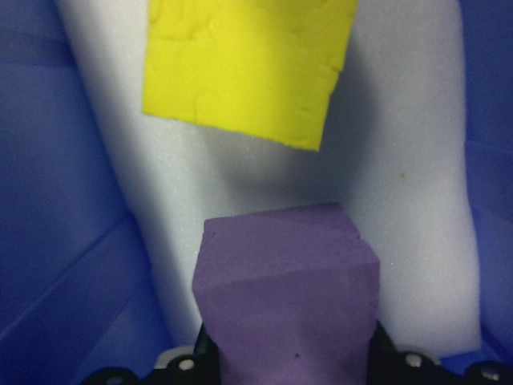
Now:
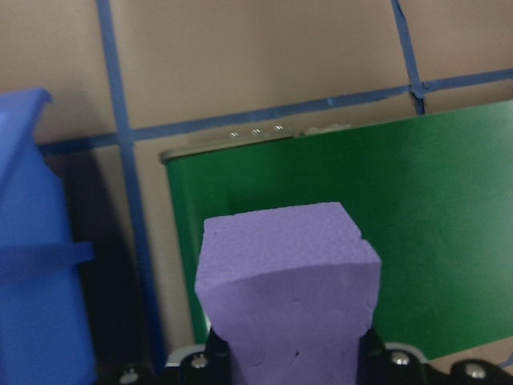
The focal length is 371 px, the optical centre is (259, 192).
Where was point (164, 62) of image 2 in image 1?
out of view
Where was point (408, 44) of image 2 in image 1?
out of view
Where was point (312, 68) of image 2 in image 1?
out of view
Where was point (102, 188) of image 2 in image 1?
out of view
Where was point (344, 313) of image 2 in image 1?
moved
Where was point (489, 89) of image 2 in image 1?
out of view
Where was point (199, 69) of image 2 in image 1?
out of view
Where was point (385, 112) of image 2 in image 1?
out of view
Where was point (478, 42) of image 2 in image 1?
out of view
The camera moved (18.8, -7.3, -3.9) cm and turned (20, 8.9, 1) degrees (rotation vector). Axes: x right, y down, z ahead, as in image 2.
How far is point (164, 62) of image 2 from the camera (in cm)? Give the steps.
In image 1: out of view, so can't triangulate
Estimated depth ≈ 28.4 cm
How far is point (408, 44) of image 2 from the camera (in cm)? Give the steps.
In image 1: out of view, so can't triangulate
Estimated depth ≈ 31.1 cm
